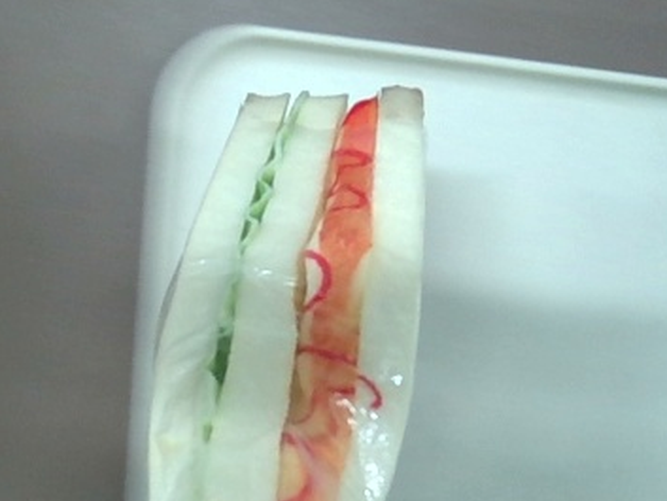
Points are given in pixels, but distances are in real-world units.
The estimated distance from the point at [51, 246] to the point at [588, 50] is 22 cm.
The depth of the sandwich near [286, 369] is 13 cm.
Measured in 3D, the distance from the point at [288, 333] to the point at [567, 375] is 19 cm.
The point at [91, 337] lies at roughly 30 cm from the camera.
